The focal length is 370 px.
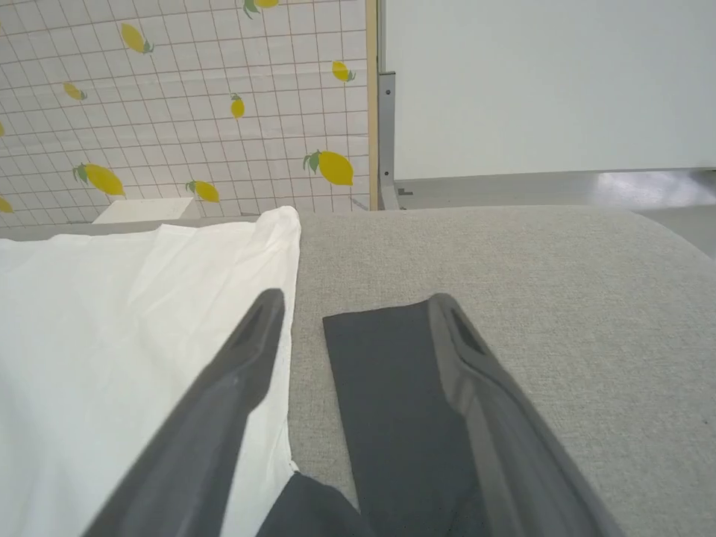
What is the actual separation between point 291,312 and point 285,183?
2.132 ft

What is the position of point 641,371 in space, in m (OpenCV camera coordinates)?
(0.186, 0.068, 0.244)

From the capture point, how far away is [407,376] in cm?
23.4

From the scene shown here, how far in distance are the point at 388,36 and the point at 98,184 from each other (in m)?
0.777

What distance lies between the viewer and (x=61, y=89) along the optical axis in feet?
2.375

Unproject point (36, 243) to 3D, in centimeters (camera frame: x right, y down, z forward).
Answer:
(-34.4, -2.7, 36.8)

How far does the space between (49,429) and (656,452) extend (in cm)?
34.8

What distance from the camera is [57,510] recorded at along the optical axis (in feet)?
0.559

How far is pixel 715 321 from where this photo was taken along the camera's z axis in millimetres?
281

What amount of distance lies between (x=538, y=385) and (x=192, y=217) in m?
0.851

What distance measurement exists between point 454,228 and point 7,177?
3.626ft

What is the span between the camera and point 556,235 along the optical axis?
0.366 m

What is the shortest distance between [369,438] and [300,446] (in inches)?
1.57

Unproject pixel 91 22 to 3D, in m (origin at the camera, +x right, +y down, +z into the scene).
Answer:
(-0.508, -0.470, 0.652)

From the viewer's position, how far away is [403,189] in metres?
1.070

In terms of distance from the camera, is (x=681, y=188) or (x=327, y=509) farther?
(x=681, y=188)

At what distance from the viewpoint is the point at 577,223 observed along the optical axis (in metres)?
0.386

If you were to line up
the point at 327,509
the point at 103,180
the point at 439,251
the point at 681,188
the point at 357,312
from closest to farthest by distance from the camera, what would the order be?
1. the point at 327,509
2. the point at 357,312
3. the point at 439,251
4. the point at 103,180
5. the point at 681,188

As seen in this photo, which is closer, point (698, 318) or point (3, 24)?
point (698, 318)

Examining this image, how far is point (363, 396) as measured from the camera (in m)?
0.225

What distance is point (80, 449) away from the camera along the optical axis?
19.4 centimetres

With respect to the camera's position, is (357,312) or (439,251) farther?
(439,251)

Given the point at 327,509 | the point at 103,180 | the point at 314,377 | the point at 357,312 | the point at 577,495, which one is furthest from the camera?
the point at 103,180
